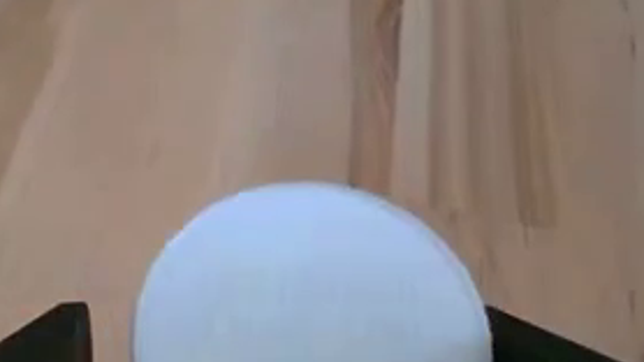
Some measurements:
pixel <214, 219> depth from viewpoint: 103mm
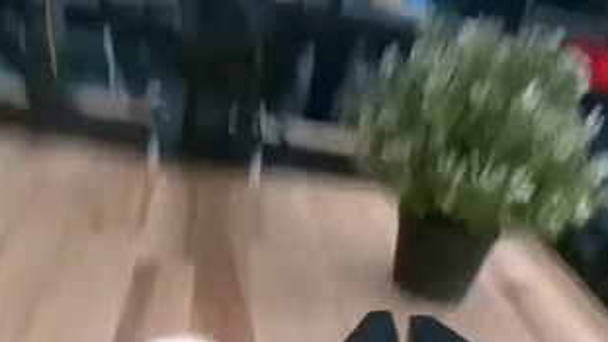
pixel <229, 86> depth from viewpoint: 680mm
